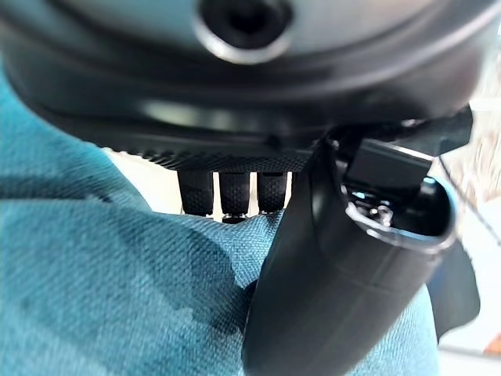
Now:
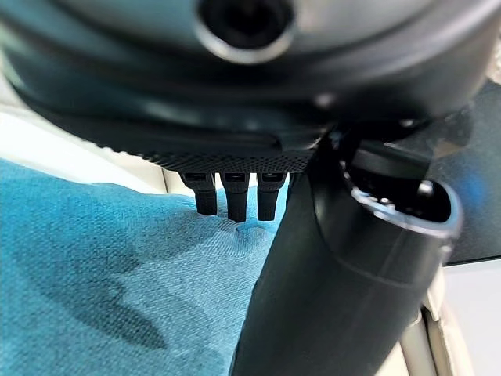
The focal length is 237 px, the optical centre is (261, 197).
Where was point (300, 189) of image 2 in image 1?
on the gripper
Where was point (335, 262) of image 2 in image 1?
on the gripper
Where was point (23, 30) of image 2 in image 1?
on the gripper
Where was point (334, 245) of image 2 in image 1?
on the gripper
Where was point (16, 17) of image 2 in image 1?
on the gripper
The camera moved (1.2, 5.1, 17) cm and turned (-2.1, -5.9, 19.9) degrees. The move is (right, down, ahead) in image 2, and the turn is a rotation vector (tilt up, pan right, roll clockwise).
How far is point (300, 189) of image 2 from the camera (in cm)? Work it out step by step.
In image 1: it moves with the camera, so can't triangulate
Estimated depth ≈ 7.6 cm
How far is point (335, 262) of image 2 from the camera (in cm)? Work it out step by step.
In image 1: it moves with the camera, so can't triangulate
Estimated depth ≈ 6.9 cm
